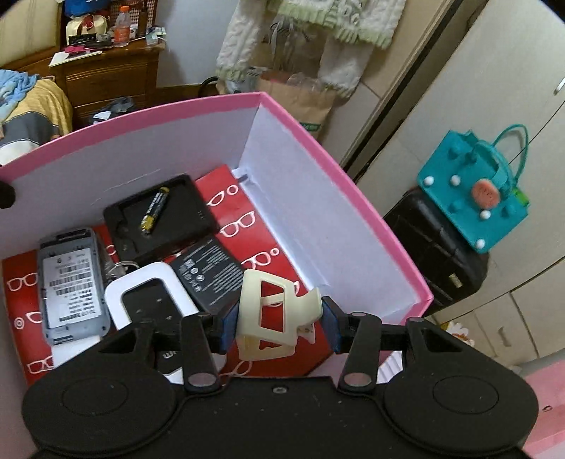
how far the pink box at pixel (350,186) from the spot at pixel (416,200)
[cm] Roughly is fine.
Approx. 58 centimeters
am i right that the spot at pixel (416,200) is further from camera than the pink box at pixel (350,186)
Yes
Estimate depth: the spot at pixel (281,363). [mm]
Approx. 176 millimeters
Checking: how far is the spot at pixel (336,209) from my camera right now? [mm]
Approx. 190 millimeters
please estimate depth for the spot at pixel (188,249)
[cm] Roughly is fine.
Approx. 21 centimeters
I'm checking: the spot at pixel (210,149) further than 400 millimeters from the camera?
No
